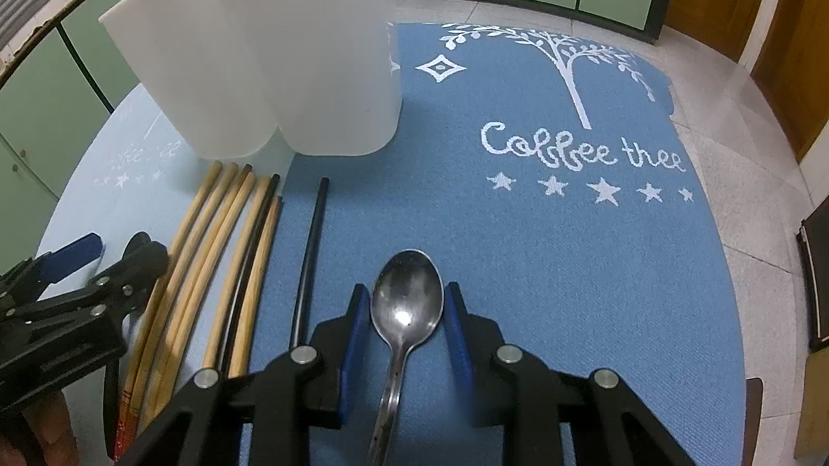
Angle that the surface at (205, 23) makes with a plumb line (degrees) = 10
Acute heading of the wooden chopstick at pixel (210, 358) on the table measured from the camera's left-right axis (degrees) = 84
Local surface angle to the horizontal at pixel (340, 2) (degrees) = 85
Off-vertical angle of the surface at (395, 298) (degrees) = 85
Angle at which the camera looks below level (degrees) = 61
